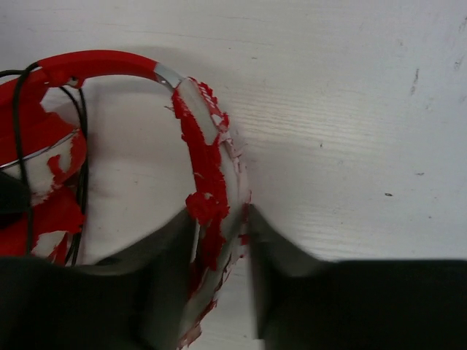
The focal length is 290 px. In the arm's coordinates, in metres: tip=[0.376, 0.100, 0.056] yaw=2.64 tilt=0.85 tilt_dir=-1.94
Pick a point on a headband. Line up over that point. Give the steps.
Headband: pixel (207, 157)
Where the gripper would land: (221, 211)
Offset right in the image ≈ -0.002 m
Offset up in the image ≈ 0.026 m
Image right, in the arm's axes = (cos(yaw), sin(yaw)) = (cos(2.64), sin(2.64)) = (-0.877, 0.481)
Image up, in the arm's axes = (-sin(yaw), cos(yaw)) = (-0.481, -0.877)
Move = offset right × image right + offset up × image up = -0.002 × (-0.877, 0.481) + 0.026 × (-0.481, -0.877) = (-0.011, -0.024) m
New position = tip + move = (0.376, 0.100) + (-0.011, -0.024) = (0.365, 0.076) m
Distance to move = √((-0.011)² + (-0.024)²) = 0.026 m
Lined up before the move (within 0.02 m)? 0.026 ≥ 0.02, so no
